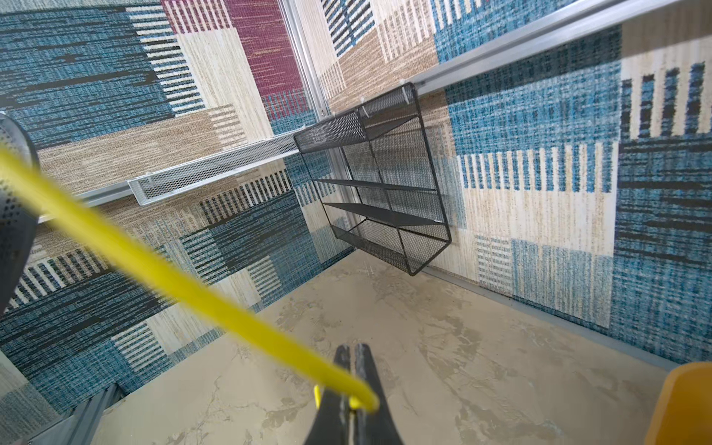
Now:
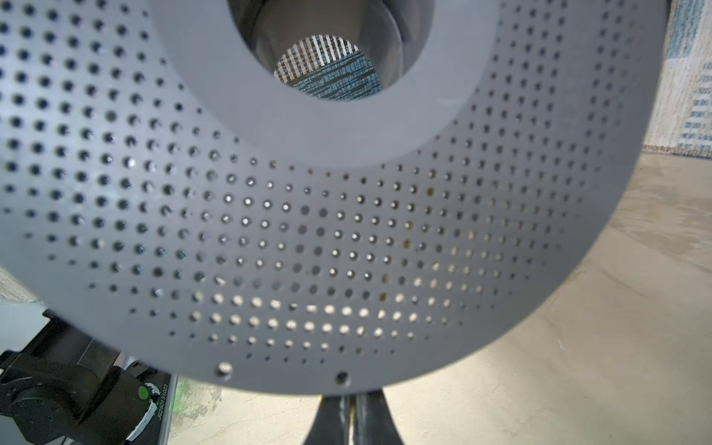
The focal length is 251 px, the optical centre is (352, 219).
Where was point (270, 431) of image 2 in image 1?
out of view
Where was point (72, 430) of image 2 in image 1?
out of view
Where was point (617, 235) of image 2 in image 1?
[421, 360]
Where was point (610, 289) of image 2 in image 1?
[401, 408]
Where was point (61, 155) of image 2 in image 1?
out of view
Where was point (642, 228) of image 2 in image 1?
[436, 355]
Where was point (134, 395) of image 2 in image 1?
out of view
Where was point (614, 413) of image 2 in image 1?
out of view
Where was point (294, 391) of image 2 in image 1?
out of view
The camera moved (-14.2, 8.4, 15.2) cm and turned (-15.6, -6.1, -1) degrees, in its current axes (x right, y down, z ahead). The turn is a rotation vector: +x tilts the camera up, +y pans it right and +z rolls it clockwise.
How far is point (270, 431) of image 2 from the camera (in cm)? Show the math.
Match in image 1: out of view, so can't triangulate
Estimated depth ≈ 24.8 cm
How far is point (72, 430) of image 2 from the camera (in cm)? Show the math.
Match in image 1: out of view, so can't triangulate
Estimated depth ≈ 23.7 cm
